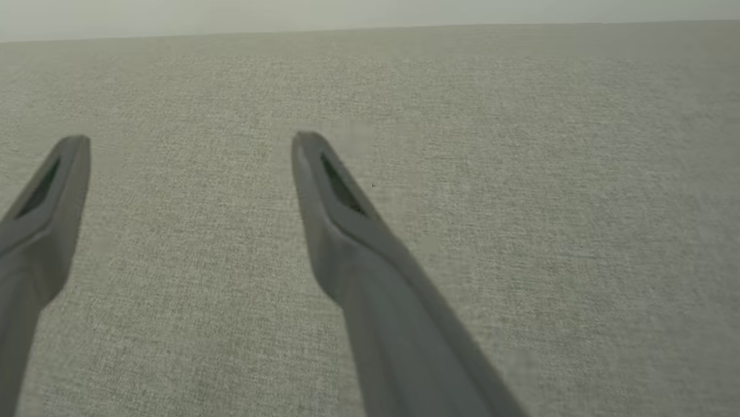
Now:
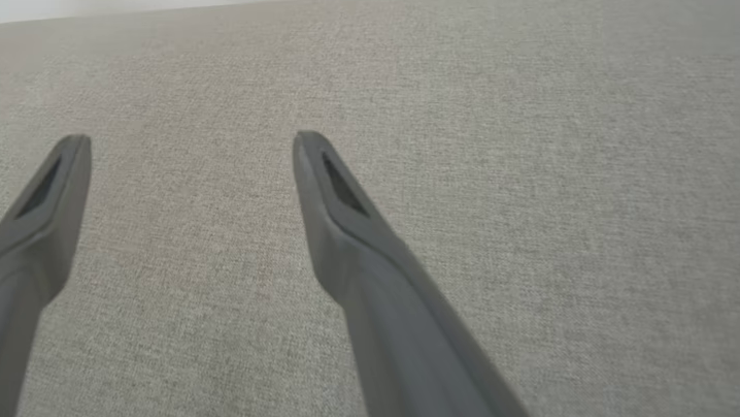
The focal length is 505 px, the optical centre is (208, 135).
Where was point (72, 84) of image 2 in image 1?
[10, 114]
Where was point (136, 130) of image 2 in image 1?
hidden
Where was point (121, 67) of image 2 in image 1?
[59, 98]
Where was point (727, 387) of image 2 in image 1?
[579, 404]
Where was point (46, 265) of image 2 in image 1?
on the gripper
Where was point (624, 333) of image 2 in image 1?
[495, 356]
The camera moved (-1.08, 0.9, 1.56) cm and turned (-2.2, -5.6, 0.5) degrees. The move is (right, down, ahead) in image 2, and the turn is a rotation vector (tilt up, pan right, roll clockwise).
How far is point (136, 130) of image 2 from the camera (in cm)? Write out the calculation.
Match in image 1: hidden, so can't triangulate
Estimated depth ≈ 30.2 cm
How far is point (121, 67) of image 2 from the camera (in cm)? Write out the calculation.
Match in image 1: (59, 98)
Lens distortion: small
Corrected for the turn = (59, 98) rotated by (2.2, 5.6, -0.5) degrees = (111, 81)
Disparity in y = 81 − 67 = 14 px
Pixels from centre = 81 − 135 = -54 px
Depth = (focal length × move down − pixels from centre × move ahead) ÷ disparity = (505 × 0.9 − (-54) × 1.56) ÷ 14 = (454.5 − (-84.24)) ÷ 14 = 538.74 ÷ 14 = 38.5 cm
